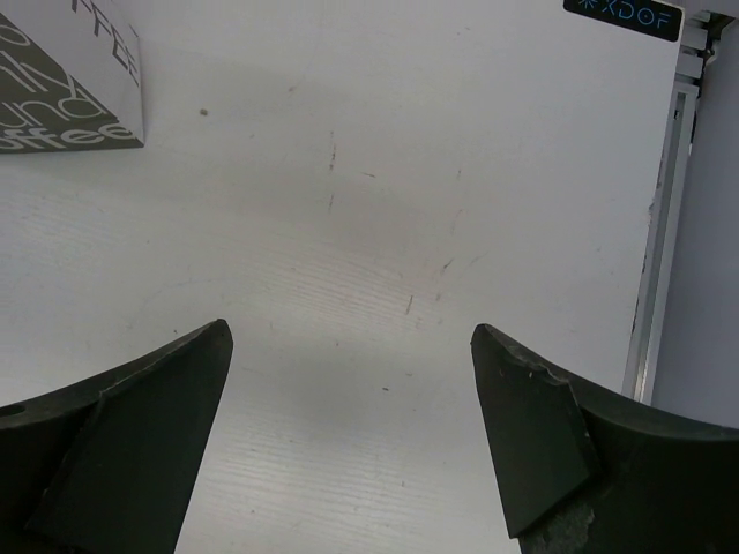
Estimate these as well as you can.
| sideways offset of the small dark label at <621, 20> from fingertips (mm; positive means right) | 232 |
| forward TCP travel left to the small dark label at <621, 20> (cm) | 36.0 |
